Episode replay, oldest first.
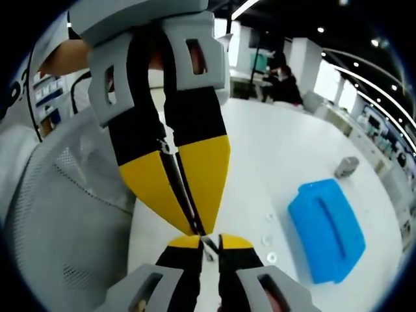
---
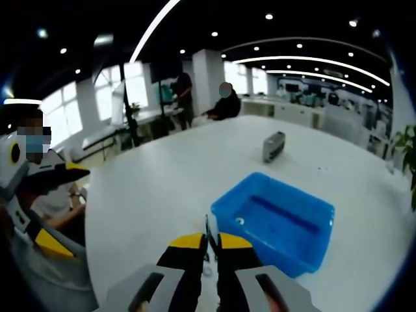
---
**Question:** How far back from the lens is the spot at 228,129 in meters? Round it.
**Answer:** That's 0.72 metres.

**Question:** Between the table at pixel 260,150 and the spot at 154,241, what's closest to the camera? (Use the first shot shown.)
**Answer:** The spot at 154,241 is the nearer one.

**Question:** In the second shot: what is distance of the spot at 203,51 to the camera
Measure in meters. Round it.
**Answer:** Roughly 2.47 metres from the viewpoint.

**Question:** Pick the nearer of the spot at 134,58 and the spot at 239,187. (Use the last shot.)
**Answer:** The spot at 239,187 is closest.

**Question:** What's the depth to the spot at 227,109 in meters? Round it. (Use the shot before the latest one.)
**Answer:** 0.50 metres from the camera.

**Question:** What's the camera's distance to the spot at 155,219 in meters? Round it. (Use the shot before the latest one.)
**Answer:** 0.17 metres or so.

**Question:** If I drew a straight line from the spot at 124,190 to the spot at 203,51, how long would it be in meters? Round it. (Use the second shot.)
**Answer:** ~3.56 metres

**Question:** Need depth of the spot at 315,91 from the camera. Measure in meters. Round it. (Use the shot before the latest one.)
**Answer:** About 2.40 metres from the camera.

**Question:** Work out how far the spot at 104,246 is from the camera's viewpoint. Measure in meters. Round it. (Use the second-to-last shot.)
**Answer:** Looks like 0.12 metres.

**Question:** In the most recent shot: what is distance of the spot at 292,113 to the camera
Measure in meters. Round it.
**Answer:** It's 1.97 metres away.

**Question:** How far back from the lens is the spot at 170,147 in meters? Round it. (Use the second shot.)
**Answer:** Somewhere near 0.55 metres.

